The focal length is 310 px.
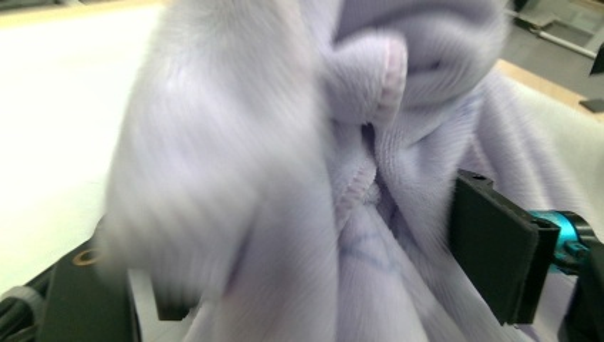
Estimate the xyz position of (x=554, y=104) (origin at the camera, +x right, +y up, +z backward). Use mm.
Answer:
(260, 68, -315)

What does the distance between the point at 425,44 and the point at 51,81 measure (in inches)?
9.32

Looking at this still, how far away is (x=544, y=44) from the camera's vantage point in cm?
235.9

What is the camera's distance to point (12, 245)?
0.131 metres

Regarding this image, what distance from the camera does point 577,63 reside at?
86.32 inches

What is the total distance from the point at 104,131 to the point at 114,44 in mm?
108

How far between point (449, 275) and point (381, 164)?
39 mm

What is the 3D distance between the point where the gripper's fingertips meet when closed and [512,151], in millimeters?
106

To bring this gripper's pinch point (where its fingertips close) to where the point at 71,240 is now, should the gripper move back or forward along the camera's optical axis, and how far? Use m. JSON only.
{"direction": "forward", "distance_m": 0.023}

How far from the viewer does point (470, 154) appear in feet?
0.532

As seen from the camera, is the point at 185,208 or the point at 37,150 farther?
the point at 37,150

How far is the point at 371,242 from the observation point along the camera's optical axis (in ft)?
0.290

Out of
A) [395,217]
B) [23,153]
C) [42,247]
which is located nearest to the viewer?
[395,217]

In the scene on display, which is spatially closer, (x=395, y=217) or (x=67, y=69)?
(x=395, y=217)

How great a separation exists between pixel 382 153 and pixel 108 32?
0.276m

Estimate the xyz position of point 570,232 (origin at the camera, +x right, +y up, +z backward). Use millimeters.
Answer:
(62, -14, -71)

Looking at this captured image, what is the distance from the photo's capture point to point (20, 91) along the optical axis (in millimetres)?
194

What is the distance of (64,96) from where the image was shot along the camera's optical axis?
19.8cm

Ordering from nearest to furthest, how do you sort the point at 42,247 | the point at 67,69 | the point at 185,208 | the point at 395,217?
1. the point at 185,208
2. the point at 395,217
3. the point at 42,247
4. the point at 67,69

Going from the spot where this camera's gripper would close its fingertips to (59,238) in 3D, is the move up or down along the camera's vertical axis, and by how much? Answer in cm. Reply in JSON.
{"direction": "down", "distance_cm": 2.3}

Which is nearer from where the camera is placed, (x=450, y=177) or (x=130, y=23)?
(x=450, y=177)

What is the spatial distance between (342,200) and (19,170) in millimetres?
169

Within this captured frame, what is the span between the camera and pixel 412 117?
3.63 inches

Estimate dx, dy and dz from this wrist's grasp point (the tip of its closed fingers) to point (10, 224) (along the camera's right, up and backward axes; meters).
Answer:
(-0.139, -0.016, -0.023)

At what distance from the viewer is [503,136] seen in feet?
0.514

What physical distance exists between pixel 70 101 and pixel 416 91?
211 millimetres

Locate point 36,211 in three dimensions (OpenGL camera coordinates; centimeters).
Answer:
(-12.4, -1.9, -14.3)
